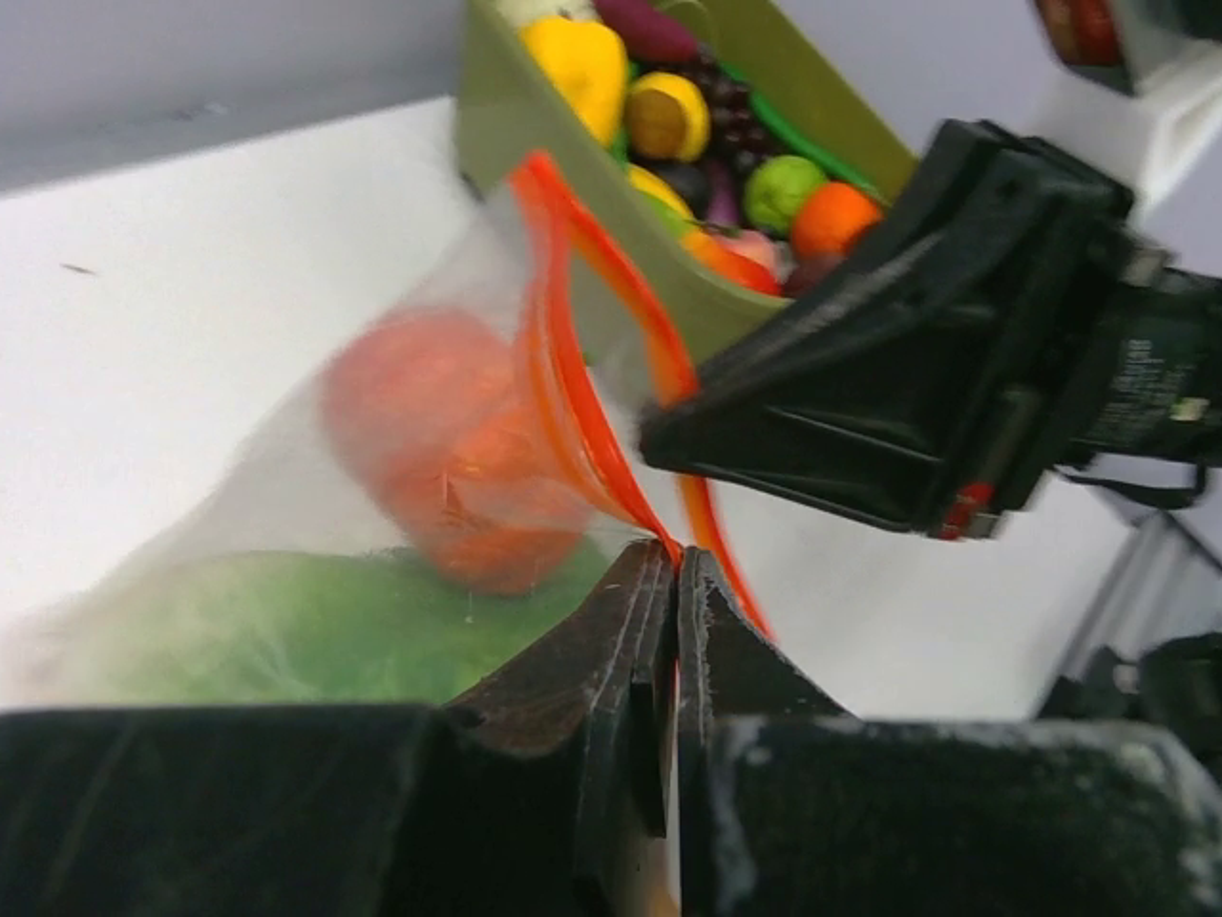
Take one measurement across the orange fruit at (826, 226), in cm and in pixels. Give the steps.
Real size ≈ 6.8 cm
Opposite edges: (797, 256), (861, 192)
Size in the image = √((861 − 797)² + (256 − 192)²) = 91 px
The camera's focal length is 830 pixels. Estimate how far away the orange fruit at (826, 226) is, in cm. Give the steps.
Distance from the camera = focal length × real size / size in the image = 830 × 6.8 / 91 = 62.0 cm
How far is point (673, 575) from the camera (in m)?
0.129
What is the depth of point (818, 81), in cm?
67.8
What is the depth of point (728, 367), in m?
0.226
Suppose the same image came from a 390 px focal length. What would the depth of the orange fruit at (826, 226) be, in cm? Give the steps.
Distance from the camera = focal length × real size / size in the image = 390 × 6.8 / 91 = 29.1 cm
